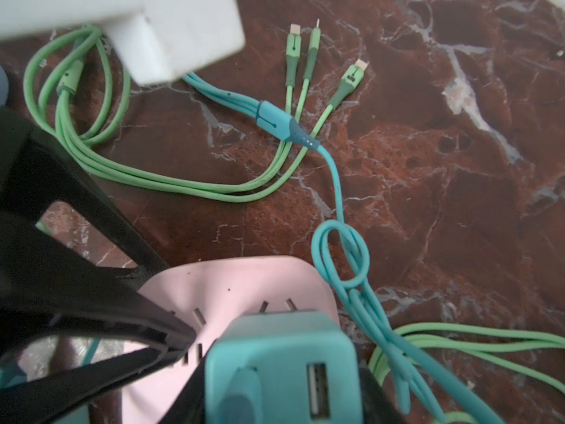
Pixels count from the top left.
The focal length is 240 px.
Prompt: What distance separates the point at (x=191, y=96) from the camera (centimetres)?
Response: approximately 15.6 cm

Prompt: Depth of the point at (x=452, y=159) from the viewer (centimetres)?
Response: approximately 15.5 cm

Prompt: The point at (x=344, y=386) nearer to the lens than the point at (x=375, y=43)? Yes or no?
Response: yes

